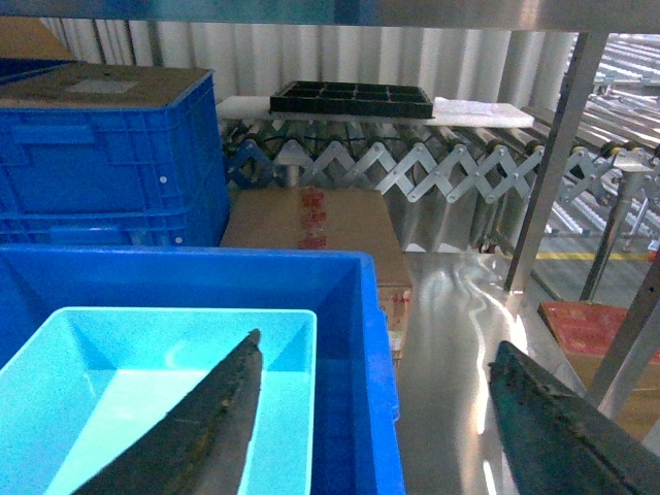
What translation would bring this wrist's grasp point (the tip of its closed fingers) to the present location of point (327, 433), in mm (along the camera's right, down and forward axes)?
(-21, 191, 394)

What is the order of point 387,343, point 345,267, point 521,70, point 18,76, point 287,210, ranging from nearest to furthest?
point 387,343
point 345,267
point 18,76
point 287,210
point 521,70

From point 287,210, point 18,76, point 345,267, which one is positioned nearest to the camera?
point 345,267

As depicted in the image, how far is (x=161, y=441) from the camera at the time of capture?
0.066 meters

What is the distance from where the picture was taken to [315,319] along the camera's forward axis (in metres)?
0.506

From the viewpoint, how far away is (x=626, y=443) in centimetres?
6.9

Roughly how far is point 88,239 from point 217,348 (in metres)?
0.305

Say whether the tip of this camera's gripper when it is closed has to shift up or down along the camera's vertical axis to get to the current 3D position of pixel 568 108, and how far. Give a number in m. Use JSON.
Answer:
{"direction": "up", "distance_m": 0.318}

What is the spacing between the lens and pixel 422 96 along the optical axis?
1.271 meters

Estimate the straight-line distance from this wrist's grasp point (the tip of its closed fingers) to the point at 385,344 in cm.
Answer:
29.1

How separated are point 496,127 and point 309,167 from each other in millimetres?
575

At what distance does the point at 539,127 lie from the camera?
1.260 m

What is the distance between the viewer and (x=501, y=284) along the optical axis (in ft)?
3.450

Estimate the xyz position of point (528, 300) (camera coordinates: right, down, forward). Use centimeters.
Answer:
(46.7, 11.0, 101.0)

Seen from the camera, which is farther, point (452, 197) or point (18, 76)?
point (452, 197)

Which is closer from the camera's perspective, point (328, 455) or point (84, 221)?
point (328, 455)

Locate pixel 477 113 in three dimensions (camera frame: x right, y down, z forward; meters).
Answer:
(0.428, -0.432, 1.258)

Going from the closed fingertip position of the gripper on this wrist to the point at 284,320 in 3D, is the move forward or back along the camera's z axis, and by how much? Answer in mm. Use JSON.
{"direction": "forward", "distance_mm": 413}

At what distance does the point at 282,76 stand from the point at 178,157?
3.842ft

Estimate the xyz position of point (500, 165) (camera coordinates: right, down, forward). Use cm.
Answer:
(45.2, -25.0, 114.4)

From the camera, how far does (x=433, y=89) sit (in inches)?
64.78

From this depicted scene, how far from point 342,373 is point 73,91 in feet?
2.132

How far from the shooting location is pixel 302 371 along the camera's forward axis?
1.819 feet

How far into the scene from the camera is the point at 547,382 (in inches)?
3.25

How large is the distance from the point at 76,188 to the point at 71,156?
0.051 m

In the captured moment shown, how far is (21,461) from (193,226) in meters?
0.390
